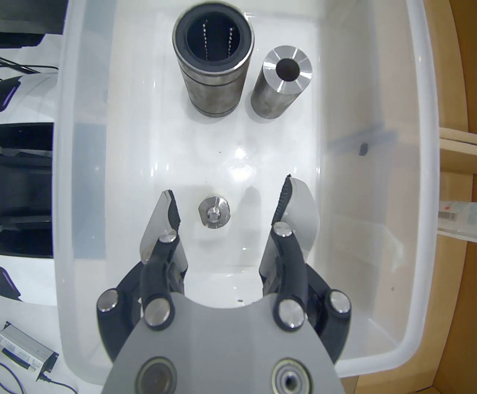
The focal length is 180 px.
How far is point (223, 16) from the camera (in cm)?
10.7
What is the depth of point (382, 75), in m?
0.111
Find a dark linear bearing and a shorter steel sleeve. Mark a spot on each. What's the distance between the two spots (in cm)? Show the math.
Dark linear bearing: pixel (213, 70), depth ≈ 10.7 cm
Shorter steel sleeve: pixel (282, 83), depth ≈ 13.0 cm
Offset across the image ≈ 4.9 cm
Depth offset = 13.0 - 10.7 = 2.3 cm
Total distance = sqrt(offset across the image^2 + depth offset^2) = sqrt(4.9^2 + 2.3^2) = 5.4 cm
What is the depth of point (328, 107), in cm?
17.2
